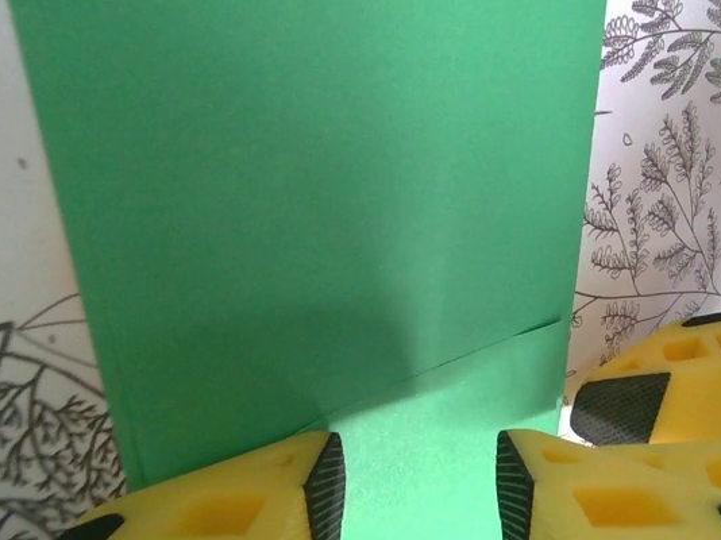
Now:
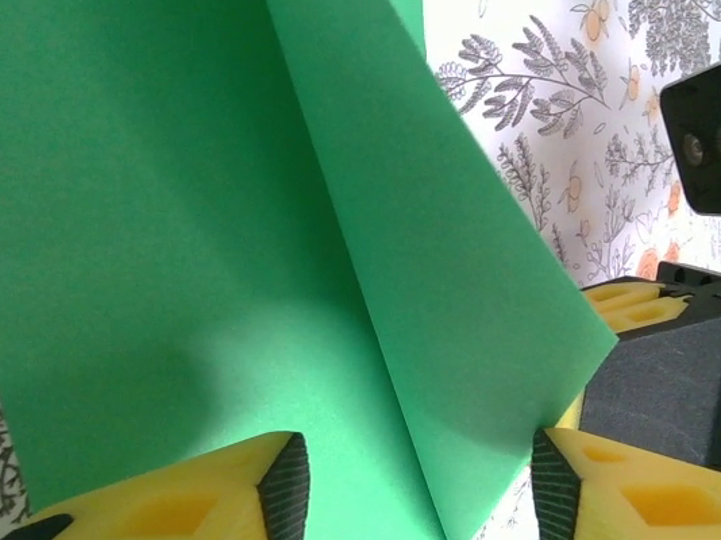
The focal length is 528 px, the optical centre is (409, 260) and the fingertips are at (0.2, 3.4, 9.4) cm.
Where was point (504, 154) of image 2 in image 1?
[667, 128]
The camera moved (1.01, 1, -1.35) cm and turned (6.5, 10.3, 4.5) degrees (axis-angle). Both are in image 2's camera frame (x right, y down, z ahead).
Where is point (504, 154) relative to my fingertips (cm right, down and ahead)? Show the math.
Same point in image 1: (667, 128)
Lens distortion: small
Without the rotation = (667, 128) rotated by (-6.5, -10.3, -4.5) degrees = (546, 182)
Parallax in x = 546 − 504 = 42 px
Pixels from centre = 546 − 409 = 137 px
Depth = (focal length × move right − pixels from centre × move ahead) / parallax = (528 × 1.01 − 137 × (-1.35)) / 42 = (533.28 − (-184.95)) / 42 = 718.23 / 42 = 17.1 cm
Right of the camera = (x − centre x) × depth / focal length = (504 − 409) × 17.1 / 528 = 3.1 cm
Down from the camera = (y − centre y) × depth / focal length = (154 − 260) × 17.1 / 528 = -3.4 cm
Offset = (right, down, depth) − fingertips = (3.1, -3.4, 17.1) − (0.2, 3.4, 9.4) = (2.9, -6.8, 7.7) cm
If I closed now, would that point be between the fingertips? no
